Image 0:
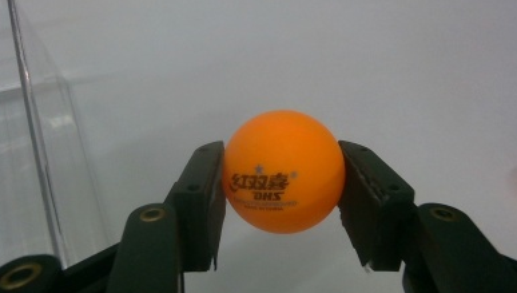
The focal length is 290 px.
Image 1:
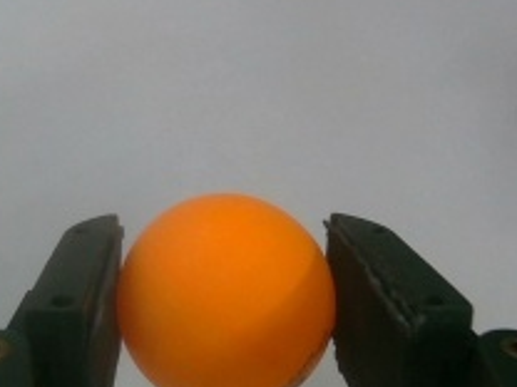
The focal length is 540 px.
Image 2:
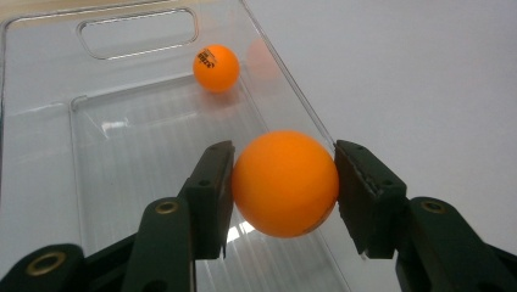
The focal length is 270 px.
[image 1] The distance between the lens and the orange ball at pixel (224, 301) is 8.6 centimeters.
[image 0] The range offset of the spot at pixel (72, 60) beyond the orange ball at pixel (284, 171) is 15.1 centimeters.
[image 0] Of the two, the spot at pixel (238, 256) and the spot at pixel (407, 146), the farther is the spot at pixel (407, 146).
